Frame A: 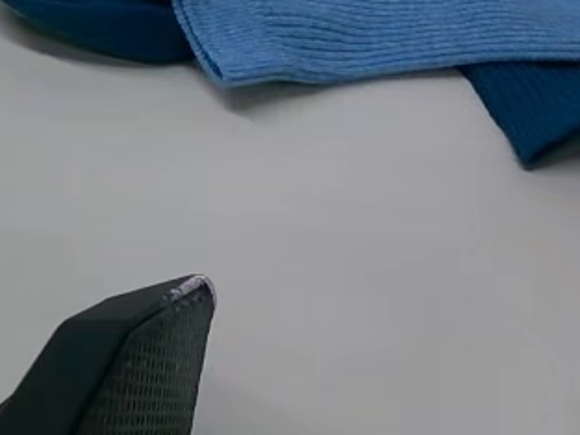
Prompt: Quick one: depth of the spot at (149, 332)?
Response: About 8.1 centimetres.

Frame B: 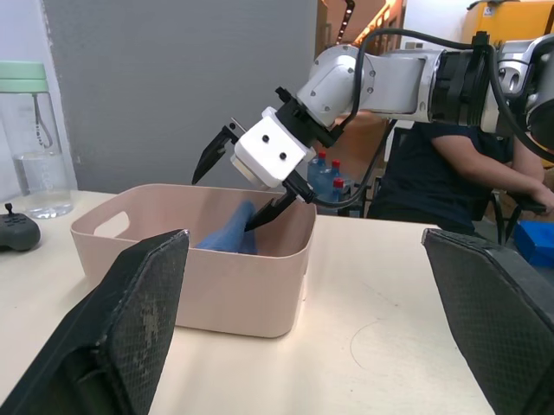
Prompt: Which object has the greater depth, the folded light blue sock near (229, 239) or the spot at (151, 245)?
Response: The folded light blue sock near (229, 239).

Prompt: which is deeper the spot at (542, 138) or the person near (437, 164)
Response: The person near (437, 164).

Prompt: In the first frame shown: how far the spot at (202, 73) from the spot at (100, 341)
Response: About 14.1 centimetres.

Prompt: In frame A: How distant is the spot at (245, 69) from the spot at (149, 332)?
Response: About 12.1 centimetres.

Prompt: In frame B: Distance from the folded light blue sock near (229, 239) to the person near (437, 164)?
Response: About 92.1 centimetres.

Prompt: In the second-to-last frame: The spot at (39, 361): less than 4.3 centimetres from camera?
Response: Nope.

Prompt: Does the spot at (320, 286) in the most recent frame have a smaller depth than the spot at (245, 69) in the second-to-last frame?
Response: Nope.

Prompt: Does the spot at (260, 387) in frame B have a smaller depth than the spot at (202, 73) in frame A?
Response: Nope.

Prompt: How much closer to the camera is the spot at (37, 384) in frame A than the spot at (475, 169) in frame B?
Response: 93.9 centimetres.

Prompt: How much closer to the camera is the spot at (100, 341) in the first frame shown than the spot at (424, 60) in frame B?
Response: 20.5 centimetres.

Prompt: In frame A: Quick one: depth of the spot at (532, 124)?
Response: About 19.6 centimetres.

